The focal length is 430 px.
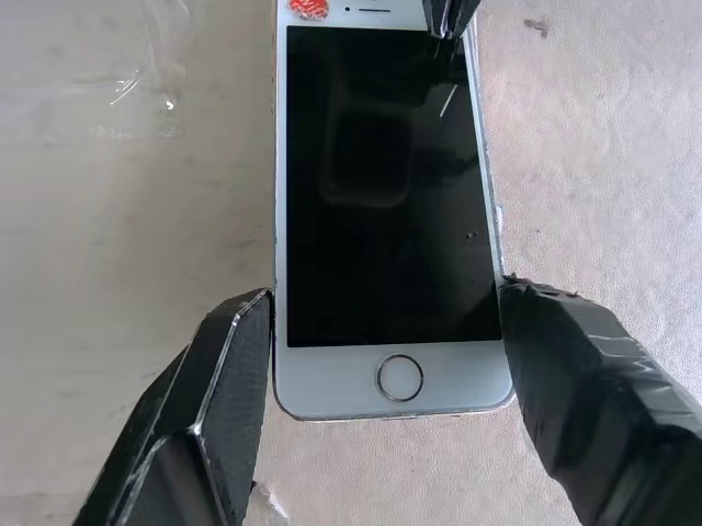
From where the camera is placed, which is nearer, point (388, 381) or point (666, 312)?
point (388, 381)

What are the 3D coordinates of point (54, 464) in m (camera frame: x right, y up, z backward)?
(-0.078, -0.054, -0.115)

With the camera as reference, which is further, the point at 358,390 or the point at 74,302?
the point at 74,302

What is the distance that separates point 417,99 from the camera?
116 mm

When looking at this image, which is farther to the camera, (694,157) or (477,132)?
(694,157)

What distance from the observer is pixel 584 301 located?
0.252 ft

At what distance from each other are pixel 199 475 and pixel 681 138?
0.541 ft

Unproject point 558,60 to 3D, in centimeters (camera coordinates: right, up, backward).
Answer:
(6.8, 6.5, -13.7)

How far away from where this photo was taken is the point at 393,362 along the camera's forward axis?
0.098 meters

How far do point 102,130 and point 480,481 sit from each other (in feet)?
0.483

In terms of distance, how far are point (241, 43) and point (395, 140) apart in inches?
2.34

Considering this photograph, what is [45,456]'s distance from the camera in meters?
0.115

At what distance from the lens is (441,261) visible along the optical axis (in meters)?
0.104

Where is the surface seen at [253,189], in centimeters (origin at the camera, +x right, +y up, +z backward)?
(-2.6, 2.1, -12.5)

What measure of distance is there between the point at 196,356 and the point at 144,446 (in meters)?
0.015

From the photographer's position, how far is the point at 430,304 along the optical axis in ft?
0.332

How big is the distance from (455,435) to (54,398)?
110 mm

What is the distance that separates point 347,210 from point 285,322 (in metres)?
0.031

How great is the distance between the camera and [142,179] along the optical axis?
0.410 ft

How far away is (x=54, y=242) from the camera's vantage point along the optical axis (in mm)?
121

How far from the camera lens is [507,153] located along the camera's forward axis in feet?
0.433
